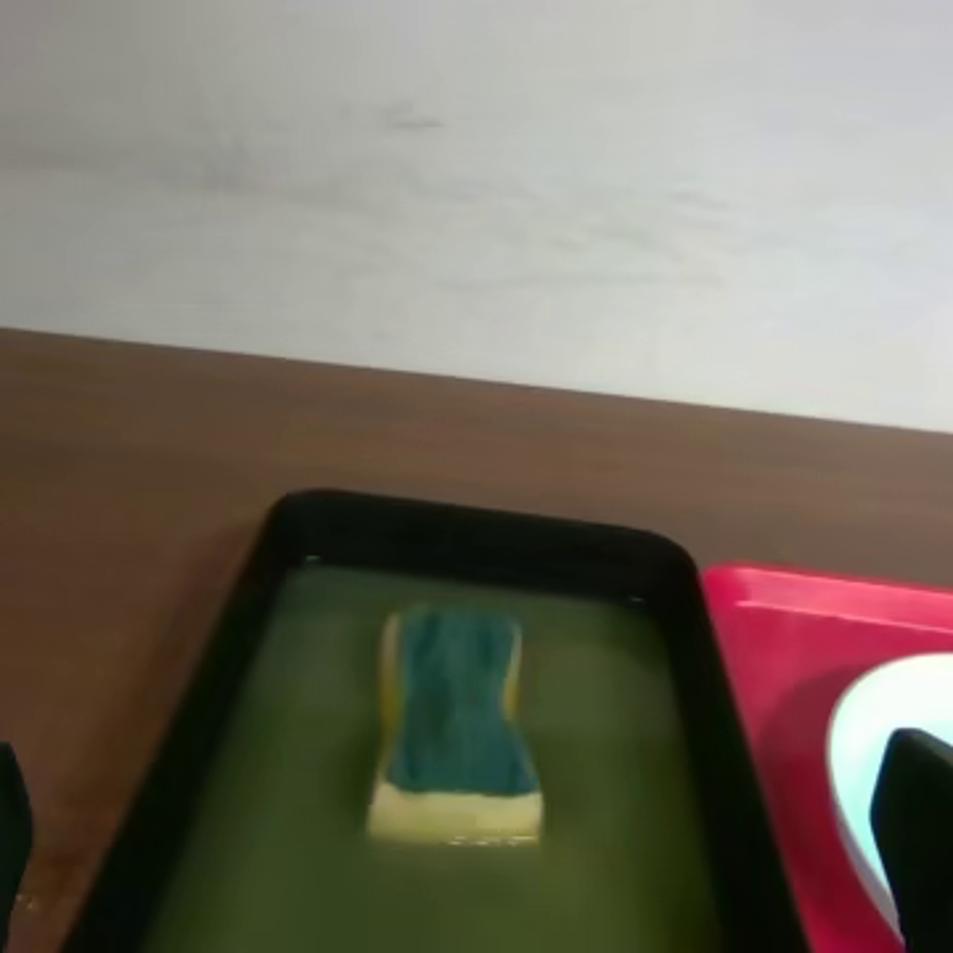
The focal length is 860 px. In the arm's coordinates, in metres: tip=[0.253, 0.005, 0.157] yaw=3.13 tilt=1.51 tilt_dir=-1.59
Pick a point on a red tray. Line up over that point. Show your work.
Red tray: pixel (811, 626)
Going straight down, the gripper lands: below the picture
Error right in the picture ≈ 0.189 m
Error up in the picture ≈ 0.254 m
Picture right, in the arm's axes = (cos(yaw), sin(yaw)) = (cos(3.13), sin(3.13)) = (-1.000, 0.012)
Picture up, in the arm's axes = (-sin(yaw), cos(yaw)) = (-0.012, -1.000)
Move = error right · picture right + error up · picture up = 0.189 · (-1.000, 0.012) + 0.254 · (-0.012, -1.000) = (-0.192, -0.252) m
Goal = tip + move = (0.253, 0.005) + (-0.192, -0.252) = (0.061, -0.247) m
Distance to move = √((-0.192)² + (-0.252)²) = 0.317 m
Lined up before the move (within 0.02 m)? 0.317 ≥ 0.02, so no
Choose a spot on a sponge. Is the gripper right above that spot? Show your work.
Sponge: pixel (459, 795)
Going straight down, the gripper lands: below the picture
Error right in the picture ≈ 0.019 m
Error up in the picture ≈ 0.122 m
Picture right, in the arm's axes = (cos(yaw), sin(yaw)) = (cos(3.13), sin(3.13)) = (-1.000, 0.012)
Picture up, in the arm's axes = (-sin(yaw), cos(yaw)) = (-0.012, -1.000)
Move = error right · picture right + error up · picture up = 0.019 · (-1.000, 0.012) + 0.122 · (-0.012, -1.000) = (-0.020, -0.122) m
Goal = tip + move = (0.253, 0.005) + (-0.020, -0.122) = (0.233, -0.117) m
Distance to move = √((-0.020)² + (-0.122)²) = 0.124 m
Lined up (within 0.02 m)? 0.124 ≥ 0.02, so no
